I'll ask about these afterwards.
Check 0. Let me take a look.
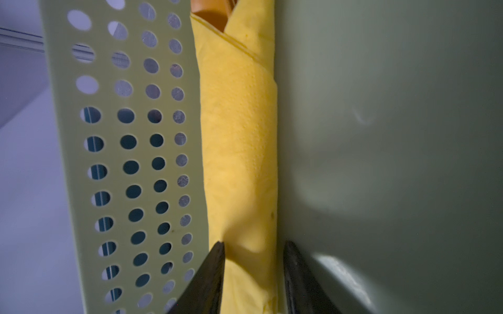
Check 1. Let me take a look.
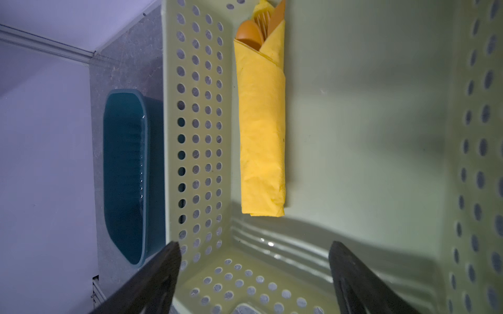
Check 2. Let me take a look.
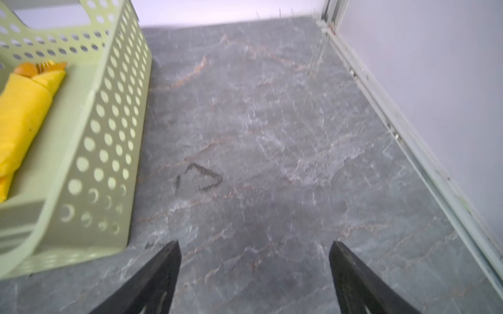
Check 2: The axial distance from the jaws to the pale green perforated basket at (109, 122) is 0.078 metres.
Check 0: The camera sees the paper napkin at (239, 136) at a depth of 0.081 metres.
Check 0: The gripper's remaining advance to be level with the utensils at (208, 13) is 0.047 metres.
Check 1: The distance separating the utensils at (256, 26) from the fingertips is 0.178 metres.
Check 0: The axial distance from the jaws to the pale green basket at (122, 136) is 0.038 metres.
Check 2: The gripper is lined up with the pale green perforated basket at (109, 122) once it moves 0.117 metres to the left and 0.042 metres up.
